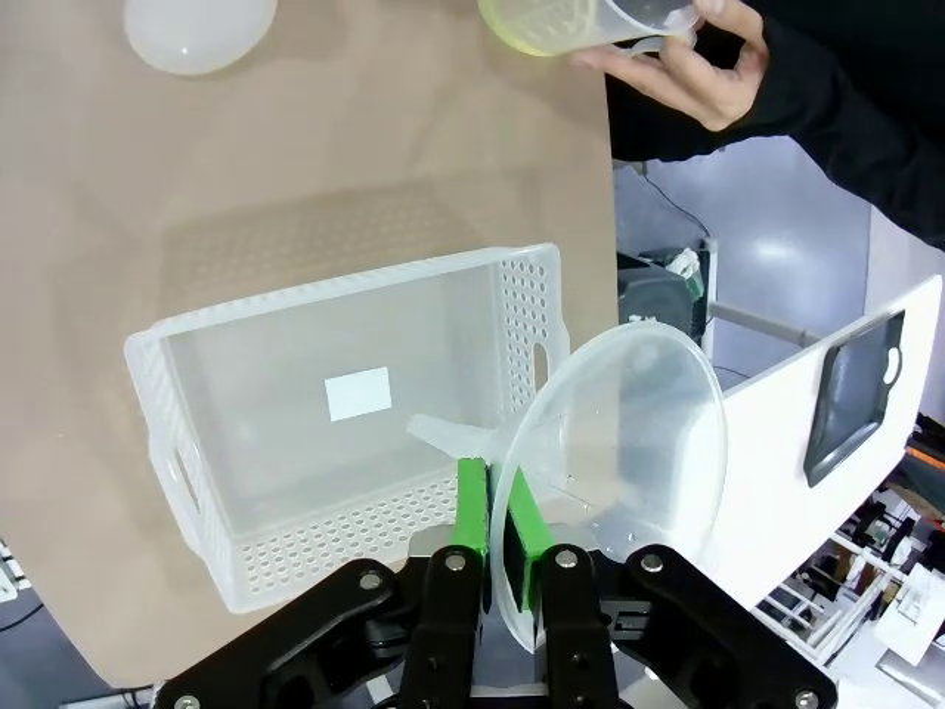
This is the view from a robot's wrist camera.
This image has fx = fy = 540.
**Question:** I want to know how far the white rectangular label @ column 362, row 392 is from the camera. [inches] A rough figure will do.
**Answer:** Maybe 16 inches.

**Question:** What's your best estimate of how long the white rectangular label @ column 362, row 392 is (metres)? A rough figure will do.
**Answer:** That's around 0.05 metres.

